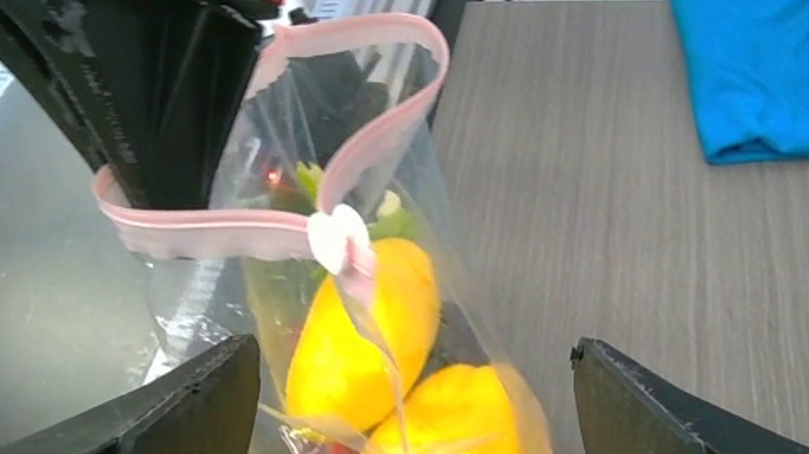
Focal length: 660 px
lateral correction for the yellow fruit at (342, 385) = Left
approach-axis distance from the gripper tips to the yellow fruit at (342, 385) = 0.039 metres
